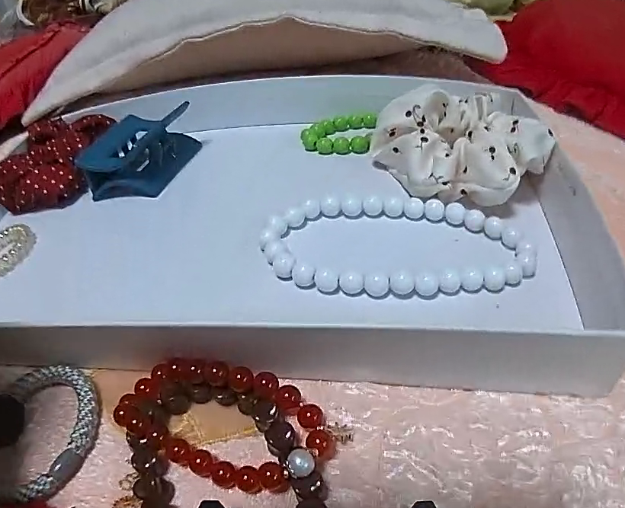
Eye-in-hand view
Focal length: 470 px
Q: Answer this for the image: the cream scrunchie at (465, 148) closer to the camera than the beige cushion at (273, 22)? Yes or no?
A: Yes
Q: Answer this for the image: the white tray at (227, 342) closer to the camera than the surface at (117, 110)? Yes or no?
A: Yes
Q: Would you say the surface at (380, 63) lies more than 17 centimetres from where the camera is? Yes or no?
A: Yes
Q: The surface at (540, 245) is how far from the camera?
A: Close to 19.8 centimetres.
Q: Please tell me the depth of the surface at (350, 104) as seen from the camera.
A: Approximately 29.5 centimetres.
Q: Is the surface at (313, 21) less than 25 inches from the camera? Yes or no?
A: Yes
